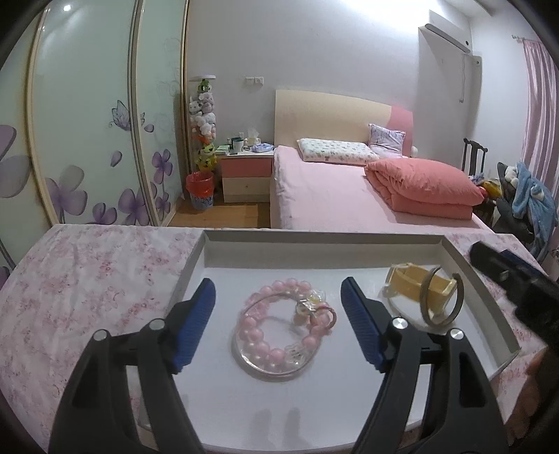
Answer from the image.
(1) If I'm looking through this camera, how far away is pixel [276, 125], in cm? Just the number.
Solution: 183.9
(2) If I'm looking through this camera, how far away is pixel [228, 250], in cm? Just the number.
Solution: 23.8
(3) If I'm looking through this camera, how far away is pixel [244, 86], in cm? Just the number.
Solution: 167.4
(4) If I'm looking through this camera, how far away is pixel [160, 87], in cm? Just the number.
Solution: 121.0
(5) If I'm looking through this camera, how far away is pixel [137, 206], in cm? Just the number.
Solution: 120.0
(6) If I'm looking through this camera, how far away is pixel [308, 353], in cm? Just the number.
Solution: 14.9
